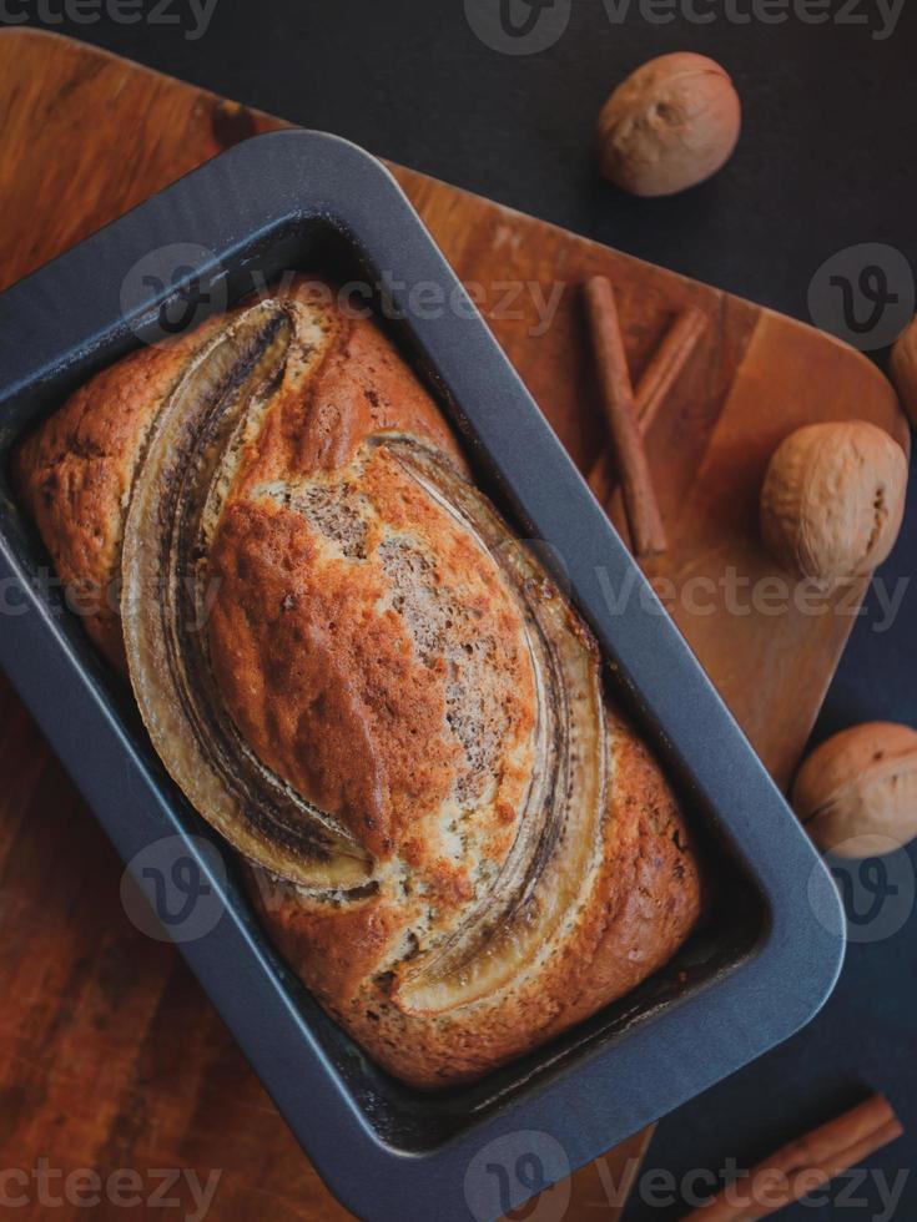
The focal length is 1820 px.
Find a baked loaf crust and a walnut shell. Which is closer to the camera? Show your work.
Baked loaf crust: at (366, 682), depth ≈ 43.4 cm
Walnut shell: at (669, 125), depth ≈ 52.9 cm
Depths: 43.4 < 52.9
Answer: baked loaf crust
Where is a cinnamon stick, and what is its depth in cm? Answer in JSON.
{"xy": [623, 420], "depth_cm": 51.6}
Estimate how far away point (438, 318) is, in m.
0.452
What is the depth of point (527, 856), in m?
0.455
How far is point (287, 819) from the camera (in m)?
0.448
